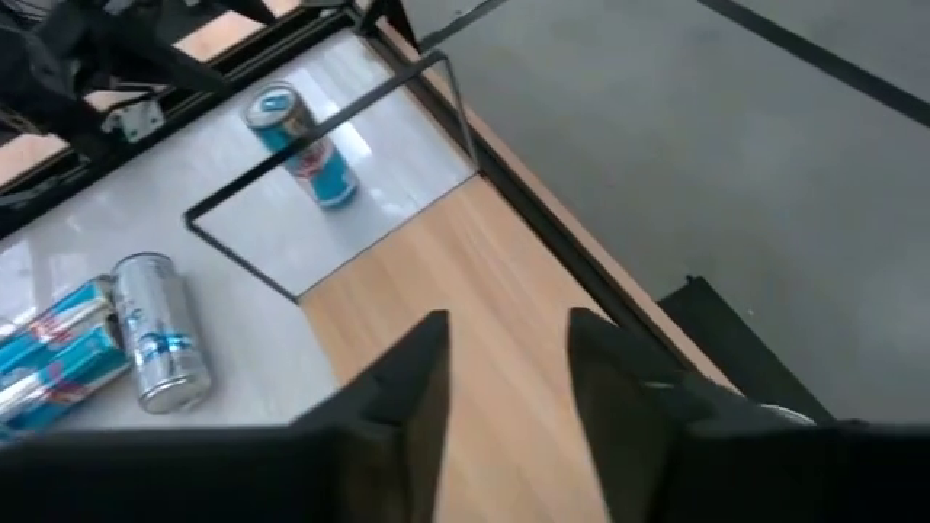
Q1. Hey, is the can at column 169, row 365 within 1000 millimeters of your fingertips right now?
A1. Yes

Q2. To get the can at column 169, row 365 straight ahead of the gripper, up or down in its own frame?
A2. Down

